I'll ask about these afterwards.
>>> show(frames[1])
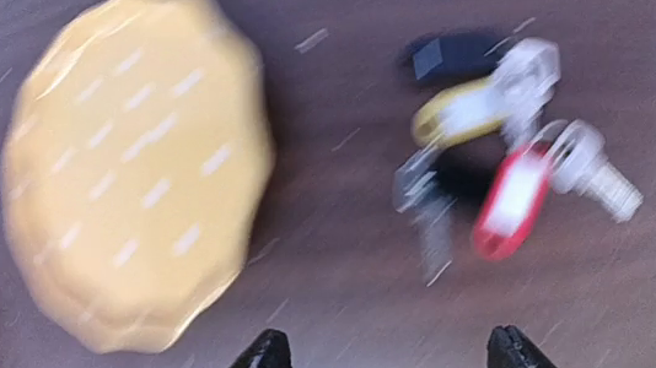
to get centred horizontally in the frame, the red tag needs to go left.
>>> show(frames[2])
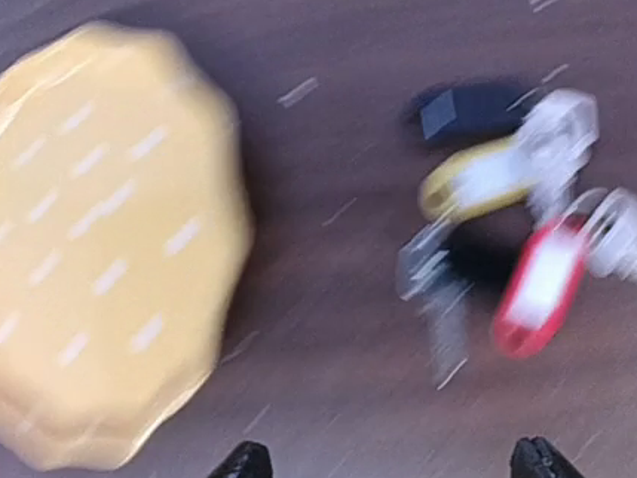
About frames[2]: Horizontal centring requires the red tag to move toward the left.
